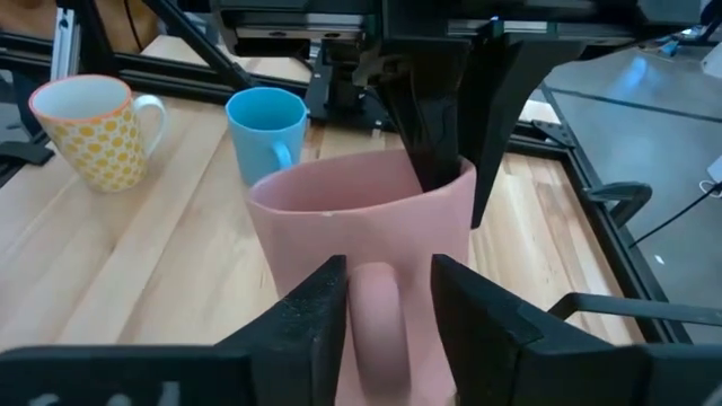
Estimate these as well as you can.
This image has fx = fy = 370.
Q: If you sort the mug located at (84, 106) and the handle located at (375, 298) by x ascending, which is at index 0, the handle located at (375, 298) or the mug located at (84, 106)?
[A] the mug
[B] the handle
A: [A]
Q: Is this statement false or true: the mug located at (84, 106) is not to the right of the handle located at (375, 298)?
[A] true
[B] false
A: [A]
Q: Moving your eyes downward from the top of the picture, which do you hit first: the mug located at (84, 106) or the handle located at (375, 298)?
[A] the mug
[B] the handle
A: [A]
